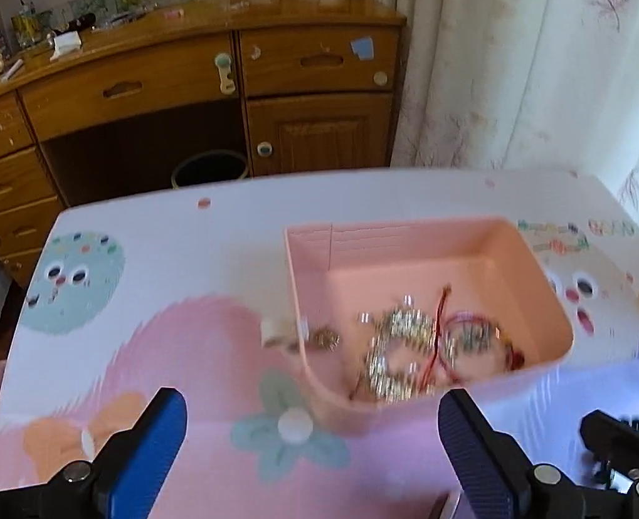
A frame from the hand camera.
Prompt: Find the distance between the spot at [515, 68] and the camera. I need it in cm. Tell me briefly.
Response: Measured from the camera, the spot at [515, 68] is 40.0 cm away.

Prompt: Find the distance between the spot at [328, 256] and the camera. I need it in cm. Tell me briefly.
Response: Measured from the camera, the spot at [328, 256] is 28.1 cm away.

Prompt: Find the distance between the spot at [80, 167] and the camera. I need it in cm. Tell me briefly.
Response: Measured from the camera, the spot at [80, 167] is 89.8 cm away.

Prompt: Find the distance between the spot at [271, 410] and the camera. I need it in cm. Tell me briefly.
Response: Measured from the camera, the spot at [271, 410] is 22.2 cm away.

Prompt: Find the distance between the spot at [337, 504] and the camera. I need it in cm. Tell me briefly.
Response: Measured from the camera, the spot at [337, 504] is 18.3 cm away.

